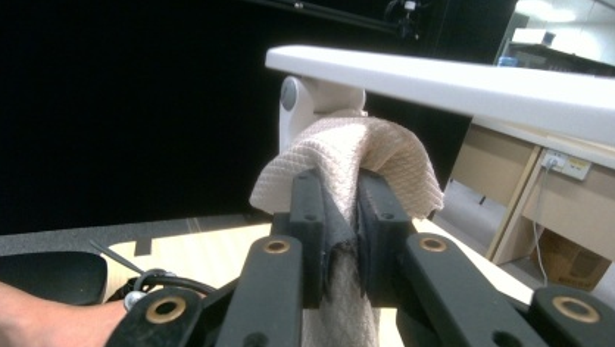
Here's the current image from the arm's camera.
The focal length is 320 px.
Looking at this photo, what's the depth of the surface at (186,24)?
75.0 cm.
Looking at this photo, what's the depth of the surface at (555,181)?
144.2 cm.
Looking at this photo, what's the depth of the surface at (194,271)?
43.1 cm.
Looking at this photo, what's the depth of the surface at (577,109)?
6.8 cm.
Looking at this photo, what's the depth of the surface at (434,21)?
111.9 cm.
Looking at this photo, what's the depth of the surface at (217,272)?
43.5 cm.
